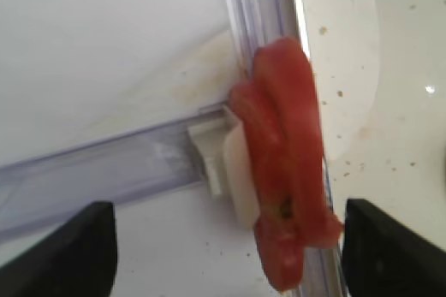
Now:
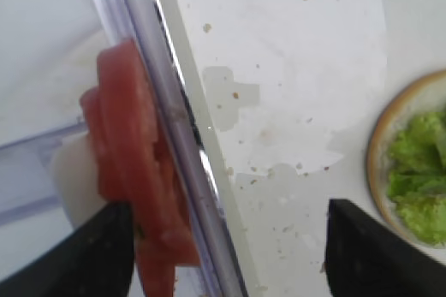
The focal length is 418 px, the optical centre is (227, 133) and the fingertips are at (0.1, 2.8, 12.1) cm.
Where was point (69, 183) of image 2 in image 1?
[235, 168]
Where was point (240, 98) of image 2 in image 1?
[343, 97]
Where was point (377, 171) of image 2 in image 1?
out of view
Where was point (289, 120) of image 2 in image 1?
[385, 118]
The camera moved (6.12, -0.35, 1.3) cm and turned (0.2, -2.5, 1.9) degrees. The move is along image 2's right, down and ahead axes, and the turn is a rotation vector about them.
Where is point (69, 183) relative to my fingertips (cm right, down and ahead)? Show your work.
Match in image 1: (235, 168)
Lens distortion: small
Without the rotation = (235, 168) rotated by (-0.2, 2.5, -1.9) degrees = (254, 169)
Parallax in x = 254 - 69 = 185 px
Pixels from centre = 254 - 227 = 27 px
Depth = (focal length * move right - pixels from centre * move ahead) / parallax = (418 * 6.12 - 27 * 1.3) / 185 = (2558.16 - 35.1) / 185 = 2523.06 / 185 = 13.6 cm
Right of the camera = (x - centre x) * depth / focal length = (69 - 227) * 13.6 / 418 = -5.1 cm
Down from the camera = (y - centre y) * depth / focal length = (183 - 133) * 13.6 / 418 = 1.6 cm
From the fingertips = (right, down, depth) - fingertips = (-5.1, 1.6, 13.6) - (0.1, 2.8, 12.1) = (-5.2, -1.2, 1.5) cm
Would closing now pinch that exact spot? no
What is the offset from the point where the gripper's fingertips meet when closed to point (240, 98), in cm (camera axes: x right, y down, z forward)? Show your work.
Match in image 1: (343, 97)
Lens distortion: small
Without the rotation = (343, 97) rotated by (-0.2, 2.5, -1.9) degrees = (362, 94)
Parallax in x = 362 - 240 = 122 px
Pixels from centre = 362 - 227 = 135 px
Depth = (focal length * move right - pixels from centre * move ahead) / parallax = (418 * 6.12 - 135 * 1.3) / 122 = (2558.16 - 175.5) / 122 = 2382.66 / 122 = 19.5 cm
Right of the camera = (x - centre x) * depth / focal length = (240 - 227) * 19.5 / 418 = 0.6 cm
Down from the camera = (y - centre y) * depth / focal length = (98 - 133) * 19.5 / 418 = -1.6 cm
From the fingertips = (right, down, depth) - fingertips = (0.6, -1.6, 19.5) - (0.1, 2.8, 12.1) = (0.5, -4.4, 7.4) cm
Would closing now pinch that exact spot? no
